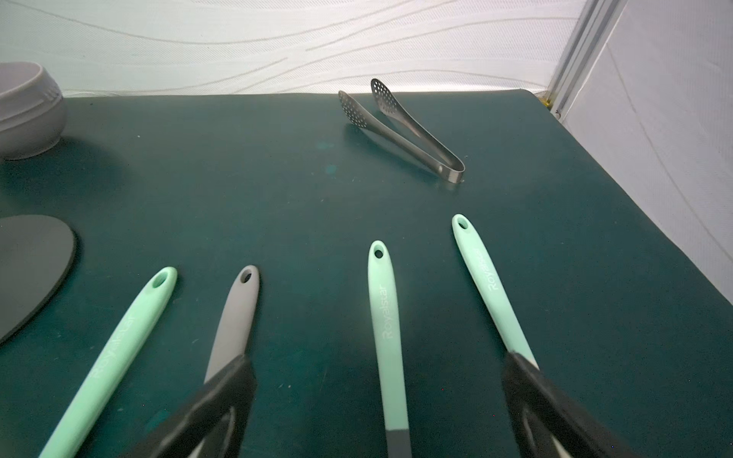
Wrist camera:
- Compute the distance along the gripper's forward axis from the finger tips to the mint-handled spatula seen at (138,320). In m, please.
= 0.057
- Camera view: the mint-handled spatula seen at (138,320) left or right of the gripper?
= left
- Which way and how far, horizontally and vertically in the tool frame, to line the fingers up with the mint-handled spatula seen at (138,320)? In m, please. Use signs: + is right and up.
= (-0.152, -0.037)
